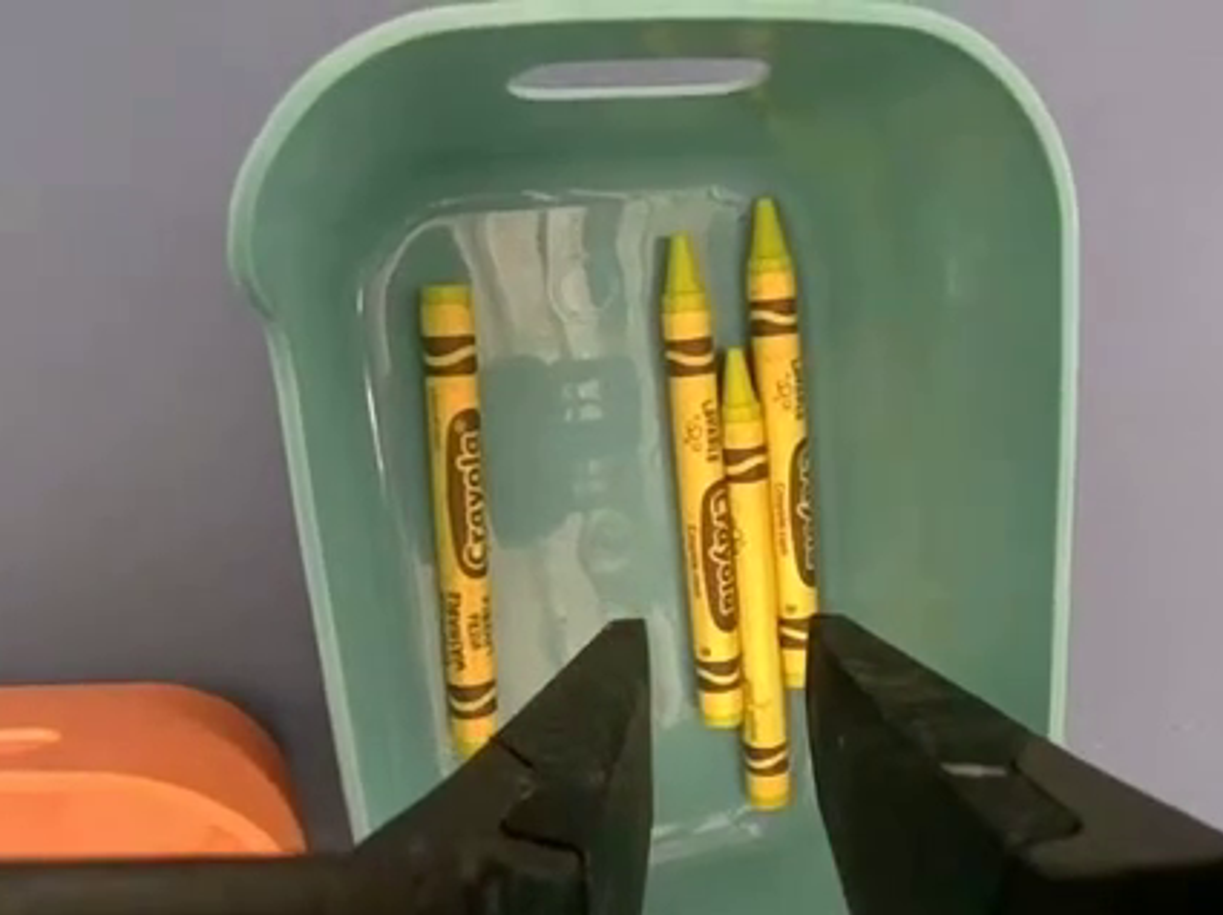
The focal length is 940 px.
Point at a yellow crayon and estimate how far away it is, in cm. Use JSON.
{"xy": [740, 415], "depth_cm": 16.7}
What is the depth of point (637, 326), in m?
0.16
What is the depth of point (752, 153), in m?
0.16
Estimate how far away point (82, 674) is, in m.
0.15
